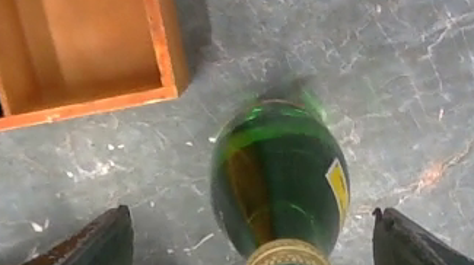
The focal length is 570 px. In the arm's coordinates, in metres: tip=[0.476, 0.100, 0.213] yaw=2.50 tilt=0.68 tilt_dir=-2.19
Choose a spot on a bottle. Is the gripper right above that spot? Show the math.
Bottle: pixel (279, 184)
Going straight down, the gripper lands at: (255, 167)
Offset right in the picture ≈ 0.009 m
Offset up in the picture ≈ -0.003 m
Picture right, in the arm's axes = (cos(yaw), sin(yaw)) = (cos(2.50), sin(2.50)) = (-0.801, 0.598)
Picture up, in the arm's axes = (-sin(yaw), cos(yaw)) = (-0.598, -0.801)
Move = offset right × picture right + offset up × picture up = 0.009 × (-0.801, 0.598) + (-0.003) × (-0.598, -0.801) = (-0.005, 0.008) m
Goal = tip + move = (0.476, 0.100) + (-0.005, 0.008) = (0.471, 0.108) m
Length of the move = √((-0.005)² + 0.008²) = 0.009 m
Lined up (within 0.02 m)? 0.009 < 0.02, so yes
